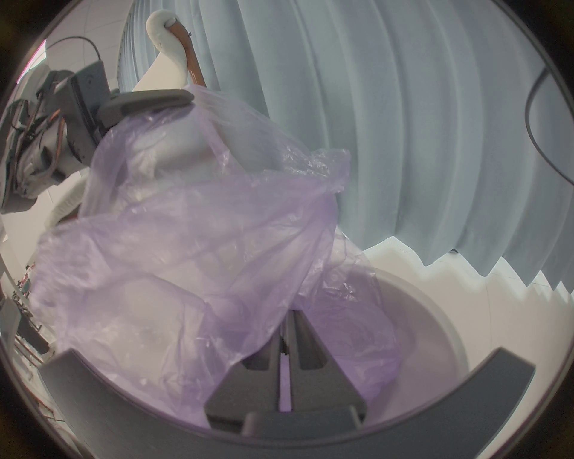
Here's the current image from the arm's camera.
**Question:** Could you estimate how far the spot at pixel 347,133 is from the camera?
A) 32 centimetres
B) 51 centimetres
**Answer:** A

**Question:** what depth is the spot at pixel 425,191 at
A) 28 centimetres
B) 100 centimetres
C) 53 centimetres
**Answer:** A

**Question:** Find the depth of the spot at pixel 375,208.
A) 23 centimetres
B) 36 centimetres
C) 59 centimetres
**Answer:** B

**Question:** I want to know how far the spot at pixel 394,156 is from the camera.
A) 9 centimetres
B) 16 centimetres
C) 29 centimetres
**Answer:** C

